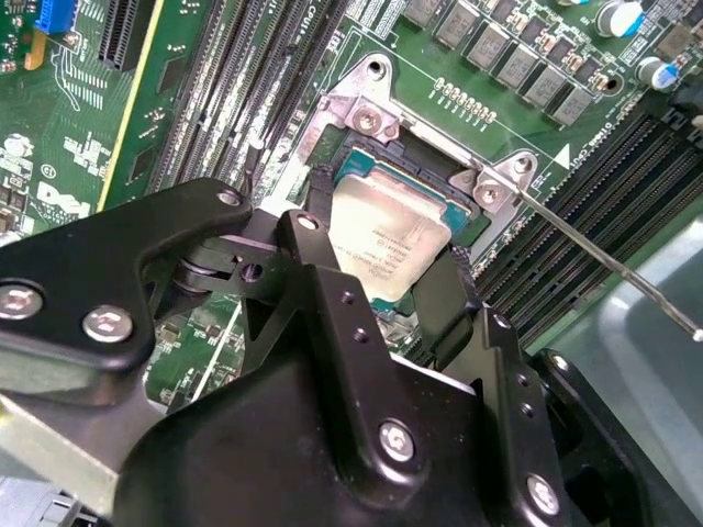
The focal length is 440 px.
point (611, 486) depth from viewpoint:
9 cm
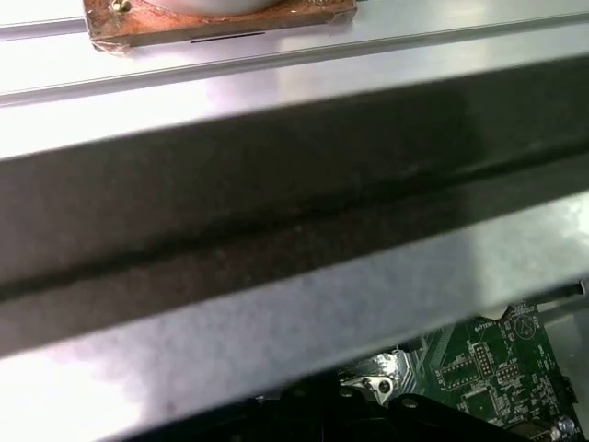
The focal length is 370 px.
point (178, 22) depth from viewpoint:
20 cm
